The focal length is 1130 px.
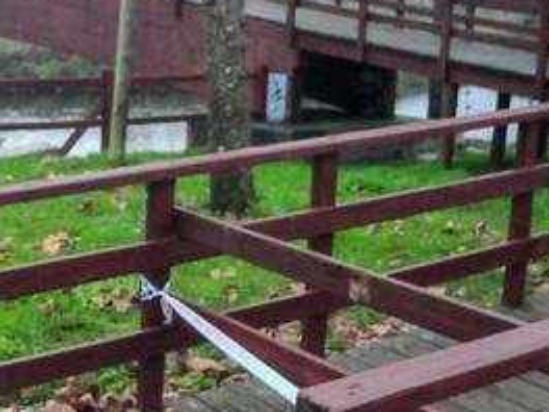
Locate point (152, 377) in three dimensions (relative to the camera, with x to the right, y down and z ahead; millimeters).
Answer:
(-520, 728, 4853)

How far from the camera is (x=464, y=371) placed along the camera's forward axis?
2.69 metres

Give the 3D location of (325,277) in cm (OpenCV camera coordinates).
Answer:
(15, 23, 378)

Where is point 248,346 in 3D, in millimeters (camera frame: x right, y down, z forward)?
(-98, 479, 3970)

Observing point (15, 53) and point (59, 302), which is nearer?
point (59, 302)

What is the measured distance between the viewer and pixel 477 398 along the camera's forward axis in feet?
17.6

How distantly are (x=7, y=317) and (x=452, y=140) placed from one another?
29.3 ft

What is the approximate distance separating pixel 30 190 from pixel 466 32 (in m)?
10.5

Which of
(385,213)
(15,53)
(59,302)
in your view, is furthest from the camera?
(15,53)

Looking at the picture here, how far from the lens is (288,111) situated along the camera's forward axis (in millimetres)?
15723

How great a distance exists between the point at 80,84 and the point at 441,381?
11.1 m

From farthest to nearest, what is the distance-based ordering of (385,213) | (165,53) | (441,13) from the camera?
(165,53) > (441,13) > (385,213)

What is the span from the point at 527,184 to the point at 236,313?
172 cm

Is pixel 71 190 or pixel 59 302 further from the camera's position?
pixel 59 302

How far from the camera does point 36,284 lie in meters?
4.32

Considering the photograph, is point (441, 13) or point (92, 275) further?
point (441, 13)

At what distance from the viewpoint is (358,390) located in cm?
254

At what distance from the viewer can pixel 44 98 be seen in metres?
33.7

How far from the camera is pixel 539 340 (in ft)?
9.48

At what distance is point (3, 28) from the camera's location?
2294 centimetres

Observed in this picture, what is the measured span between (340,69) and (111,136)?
16.0 ft

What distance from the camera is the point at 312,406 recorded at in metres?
2.47

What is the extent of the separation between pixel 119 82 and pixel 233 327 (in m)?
8.89
